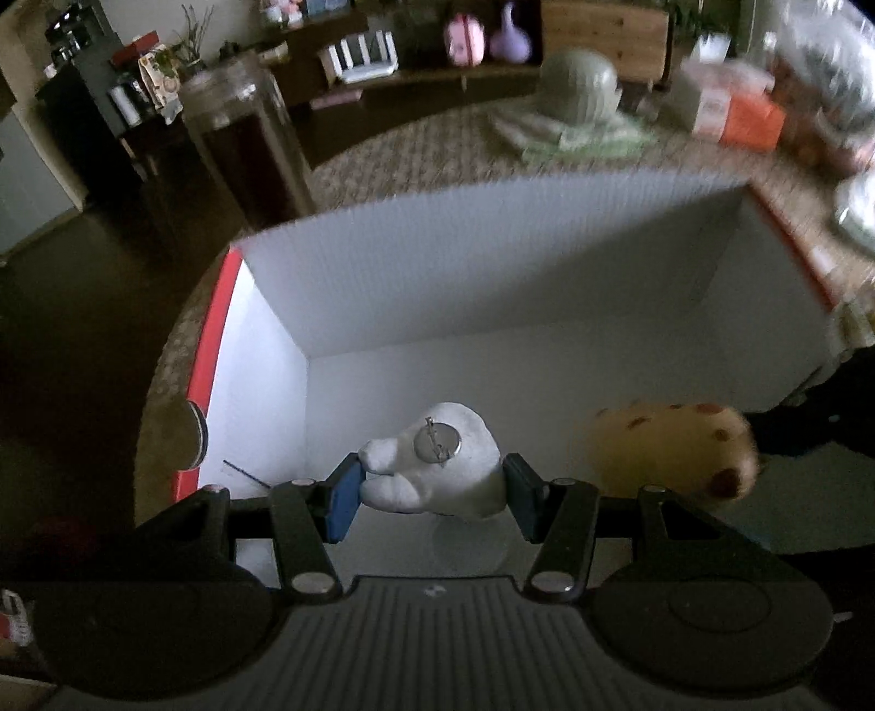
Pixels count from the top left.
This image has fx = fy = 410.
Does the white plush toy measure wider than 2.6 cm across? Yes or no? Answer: yes
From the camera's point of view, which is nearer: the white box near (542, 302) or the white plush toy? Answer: white plush toy
